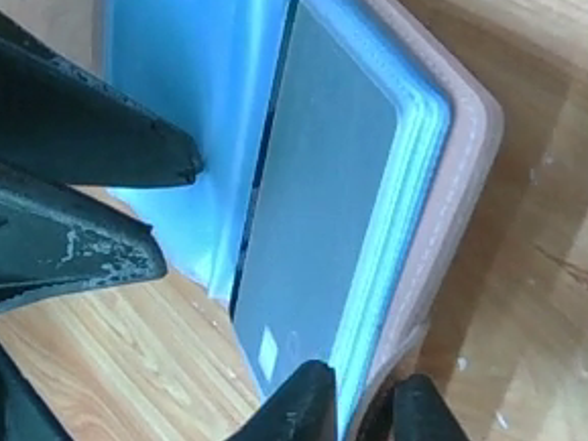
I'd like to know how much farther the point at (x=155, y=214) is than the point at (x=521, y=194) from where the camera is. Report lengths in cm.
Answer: 9.4
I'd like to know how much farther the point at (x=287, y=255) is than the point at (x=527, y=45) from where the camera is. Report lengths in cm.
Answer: 4.5
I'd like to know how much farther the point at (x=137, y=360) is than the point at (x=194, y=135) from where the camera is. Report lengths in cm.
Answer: 7.7
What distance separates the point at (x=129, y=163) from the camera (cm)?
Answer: 23.1
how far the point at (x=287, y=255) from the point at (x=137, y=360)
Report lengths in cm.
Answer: 12.7
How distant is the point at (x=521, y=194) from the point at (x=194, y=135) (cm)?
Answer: 9.8
